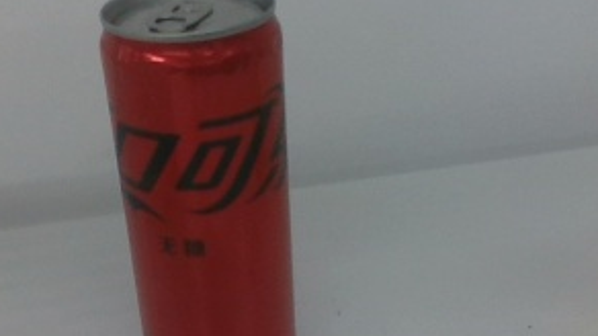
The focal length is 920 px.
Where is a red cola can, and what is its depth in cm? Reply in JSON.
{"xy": [189, 39], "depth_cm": 26.9}
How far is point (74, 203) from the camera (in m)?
0.53
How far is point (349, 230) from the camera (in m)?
0.47
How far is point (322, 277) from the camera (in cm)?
42.9
